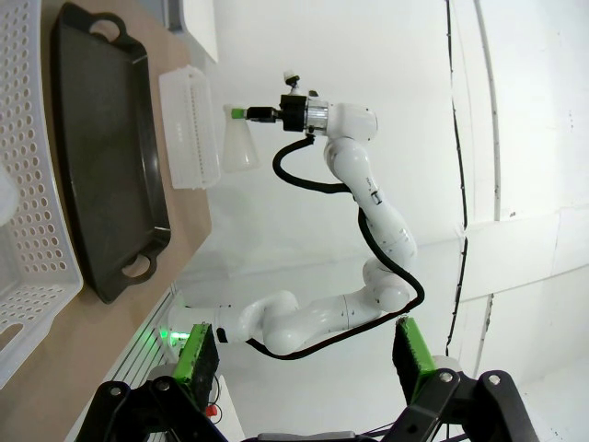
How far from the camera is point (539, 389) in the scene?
2.06 m

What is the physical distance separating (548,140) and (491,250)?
744 mm

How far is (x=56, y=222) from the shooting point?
232mm

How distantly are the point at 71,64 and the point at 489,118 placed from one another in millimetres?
1772

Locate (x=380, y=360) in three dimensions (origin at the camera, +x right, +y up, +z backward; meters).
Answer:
(0.520, -0.811, -1.858)

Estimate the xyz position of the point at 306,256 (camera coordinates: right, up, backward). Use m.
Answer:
(0.062, -0.161, -1.744)

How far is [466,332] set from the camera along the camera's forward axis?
6.089ft

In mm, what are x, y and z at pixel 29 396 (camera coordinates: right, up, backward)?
(-246, -159, -210)

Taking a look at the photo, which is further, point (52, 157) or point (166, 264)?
point (166, 264)

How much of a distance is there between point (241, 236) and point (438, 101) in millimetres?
1214

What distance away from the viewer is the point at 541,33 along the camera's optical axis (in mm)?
1323

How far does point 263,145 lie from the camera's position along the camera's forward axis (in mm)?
1554

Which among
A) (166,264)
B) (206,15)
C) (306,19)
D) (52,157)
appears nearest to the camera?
(52,157)

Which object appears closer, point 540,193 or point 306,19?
point 306,19

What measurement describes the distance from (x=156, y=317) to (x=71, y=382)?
0.62 metres

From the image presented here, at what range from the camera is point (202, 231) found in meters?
0.93

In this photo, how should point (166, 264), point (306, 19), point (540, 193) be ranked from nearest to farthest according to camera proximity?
point (166, 264)
point (306, 19)
point (540, 193)

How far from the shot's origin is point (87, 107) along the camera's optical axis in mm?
384

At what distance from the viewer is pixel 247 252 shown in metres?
1.75

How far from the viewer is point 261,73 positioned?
144.8cm

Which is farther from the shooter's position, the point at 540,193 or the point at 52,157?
the point at 540,193

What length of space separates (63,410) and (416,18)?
1.85 meters

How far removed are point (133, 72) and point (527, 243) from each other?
6.863 ft
